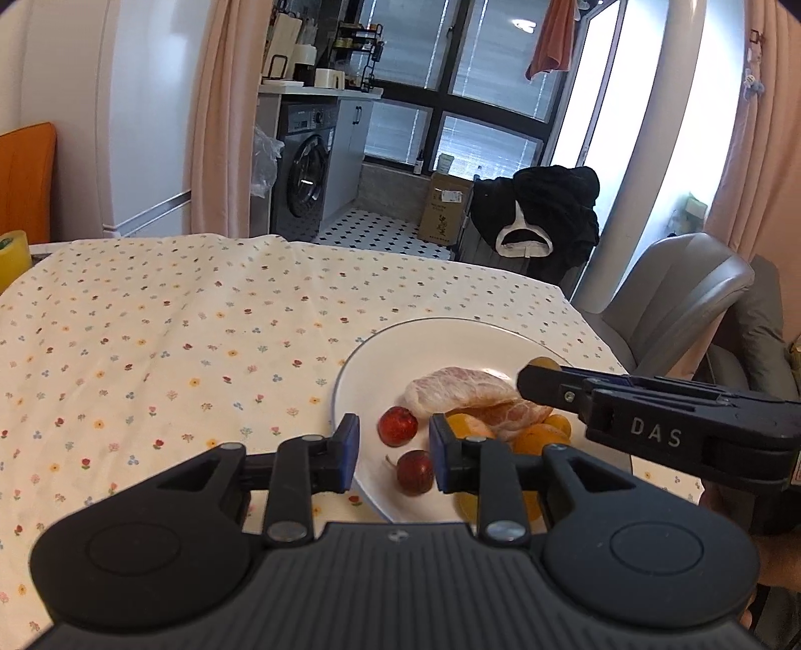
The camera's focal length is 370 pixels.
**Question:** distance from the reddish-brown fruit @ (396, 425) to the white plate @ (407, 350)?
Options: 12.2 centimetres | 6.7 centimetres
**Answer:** 6.7 centimetres

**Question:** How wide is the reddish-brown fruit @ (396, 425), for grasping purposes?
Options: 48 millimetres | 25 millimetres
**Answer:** 25 millimetres

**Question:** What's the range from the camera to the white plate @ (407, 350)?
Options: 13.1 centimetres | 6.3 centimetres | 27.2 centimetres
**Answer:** 27.2 centimetres

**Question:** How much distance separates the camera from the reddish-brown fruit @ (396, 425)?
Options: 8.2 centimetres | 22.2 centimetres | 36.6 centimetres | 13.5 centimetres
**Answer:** 22.2 centimetres

